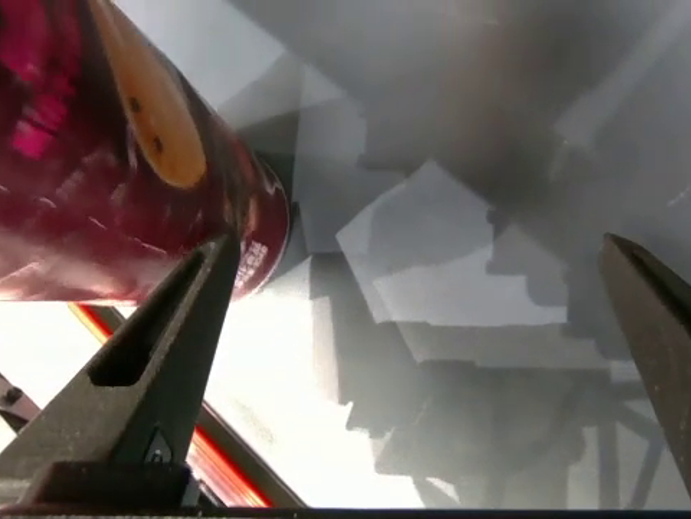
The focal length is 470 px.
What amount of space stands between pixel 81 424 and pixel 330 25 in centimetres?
19.7

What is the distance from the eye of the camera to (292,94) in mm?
212

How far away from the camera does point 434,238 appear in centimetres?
18.8

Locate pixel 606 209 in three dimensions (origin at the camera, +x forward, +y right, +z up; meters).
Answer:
(0.181, 0.105, 0.020)

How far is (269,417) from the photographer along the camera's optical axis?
0.184 metres

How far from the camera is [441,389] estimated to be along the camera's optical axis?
17.5cm

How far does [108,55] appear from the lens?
0.081m

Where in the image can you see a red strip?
(225, 470)

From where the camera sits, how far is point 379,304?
18.6 cm

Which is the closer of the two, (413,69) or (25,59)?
(25,59)

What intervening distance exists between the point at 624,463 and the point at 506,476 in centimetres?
4.2

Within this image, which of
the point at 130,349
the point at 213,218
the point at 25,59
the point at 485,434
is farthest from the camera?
the point at 485,434

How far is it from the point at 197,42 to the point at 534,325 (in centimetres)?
19.5

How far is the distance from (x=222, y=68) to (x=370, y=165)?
84 mm

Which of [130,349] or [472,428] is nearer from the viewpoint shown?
[130,349]

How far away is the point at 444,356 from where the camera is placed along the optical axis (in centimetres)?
17.8

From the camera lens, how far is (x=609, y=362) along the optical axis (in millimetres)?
168

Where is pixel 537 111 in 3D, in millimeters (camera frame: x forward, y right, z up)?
(194, 82, 63)
